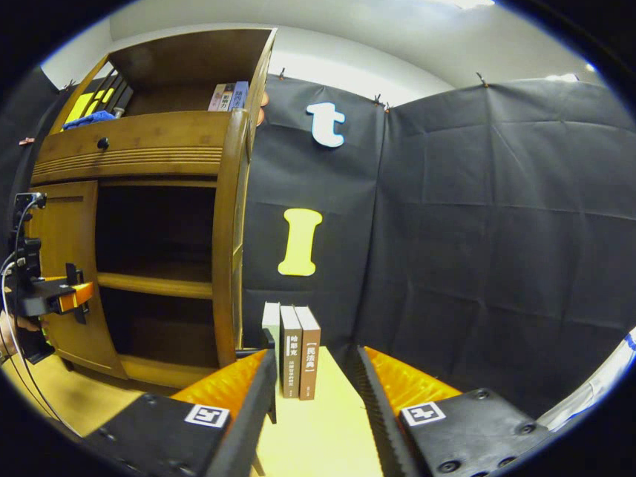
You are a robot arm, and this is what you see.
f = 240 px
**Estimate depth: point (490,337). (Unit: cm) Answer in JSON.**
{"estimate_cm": 56.1}

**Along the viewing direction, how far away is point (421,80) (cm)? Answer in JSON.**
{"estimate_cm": 137.7}

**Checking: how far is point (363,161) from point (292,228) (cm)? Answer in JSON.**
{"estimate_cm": 52.0}

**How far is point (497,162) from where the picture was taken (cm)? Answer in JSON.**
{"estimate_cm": 60.1}

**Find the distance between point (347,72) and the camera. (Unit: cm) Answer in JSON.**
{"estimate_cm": 112.9}

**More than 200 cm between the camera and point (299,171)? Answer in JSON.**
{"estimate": false}

